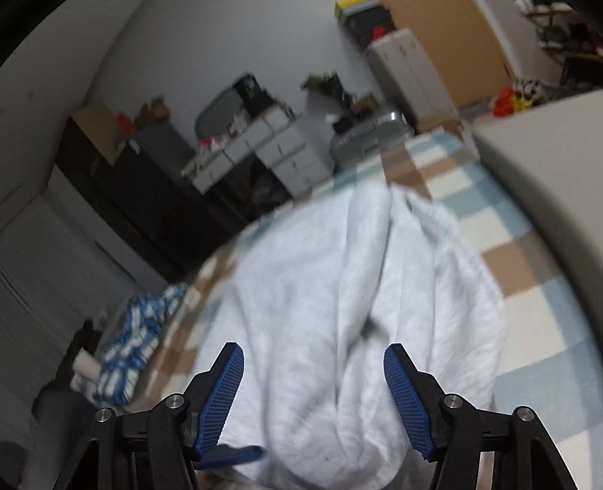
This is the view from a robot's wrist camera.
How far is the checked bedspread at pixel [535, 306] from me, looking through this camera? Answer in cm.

Around 14.1 cm.

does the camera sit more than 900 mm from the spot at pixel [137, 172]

Yes.

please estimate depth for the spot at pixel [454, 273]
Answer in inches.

Around 7.5 in.

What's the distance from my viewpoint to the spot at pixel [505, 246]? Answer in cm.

Around 19.8 cm.

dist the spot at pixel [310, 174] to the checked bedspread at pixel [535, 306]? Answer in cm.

Around 167.2 cm.

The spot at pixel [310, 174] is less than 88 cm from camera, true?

No.

